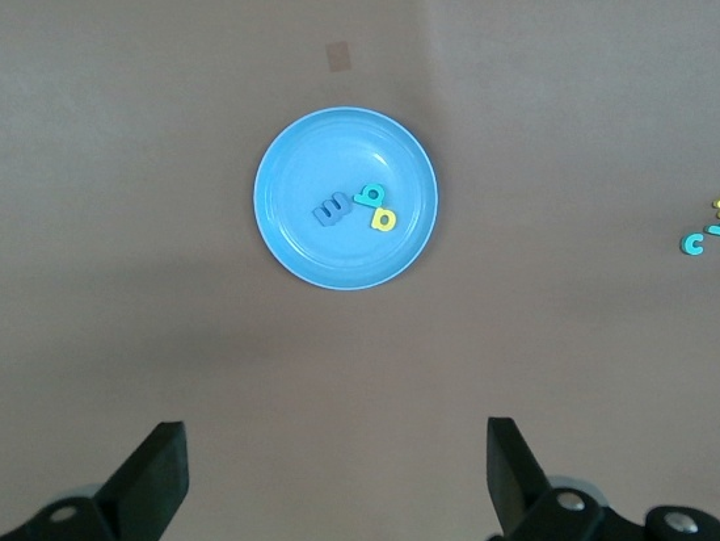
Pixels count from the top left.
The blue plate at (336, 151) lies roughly 425 mm from the fingertips.
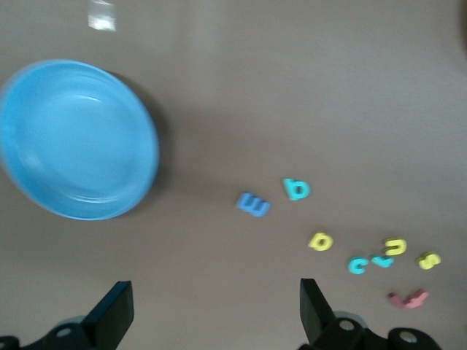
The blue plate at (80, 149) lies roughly 297 mm from the fingertips.
